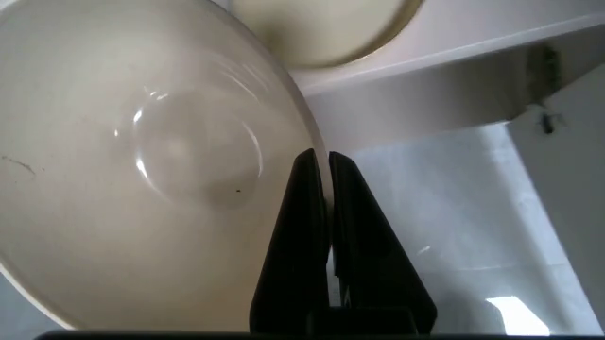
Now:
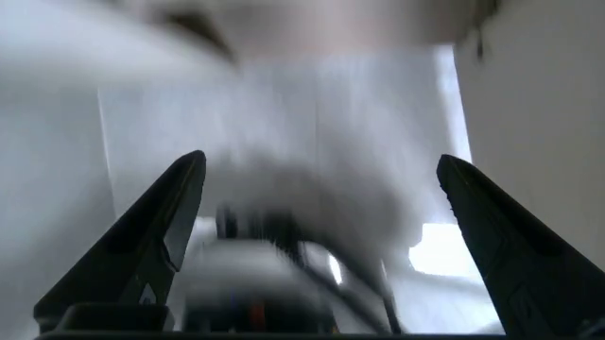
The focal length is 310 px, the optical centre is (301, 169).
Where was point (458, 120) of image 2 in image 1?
[527, 198]
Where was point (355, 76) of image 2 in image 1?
[394, 161]
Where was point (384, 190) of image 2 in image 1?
[450, 290]
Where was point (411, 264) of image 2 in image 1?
out of view
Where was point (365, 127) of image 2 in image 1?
[414, 216]
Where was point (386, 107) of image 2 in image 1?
[434, 191]
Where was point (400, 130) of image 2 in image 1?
[456, 216]
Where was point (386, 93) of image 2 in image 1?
[432, 177]
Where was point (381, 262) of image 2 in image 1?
out of view
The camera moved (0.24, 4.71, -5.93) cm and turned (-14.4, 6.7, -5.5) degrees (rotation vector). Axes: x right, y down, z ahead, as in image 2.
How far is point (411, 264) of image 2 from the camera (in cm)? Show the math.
Same point in image 1: out of view, so can't triangulate
Depth: about 73.5 cm
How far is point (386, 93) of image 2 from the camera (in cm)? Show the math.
Same point in image 1: (432, 177)
Lens distortion: small
Without the rotation = (432, 177) rotated by (14.4, -6.7, 5.5) degrees = (396, 110)
Shift in y = 110 - 93 = 17 px
Pixels from centre = 110 - 169 = -59 px
Depth = (focal length * move down - pixels from centre * move ahead) / shift = (310 * 4.71 - (-59) * (-5.93)) / 17 = (1460.1 - 349.87) / 17 = 1110.23 / 17 = 65.3 cm
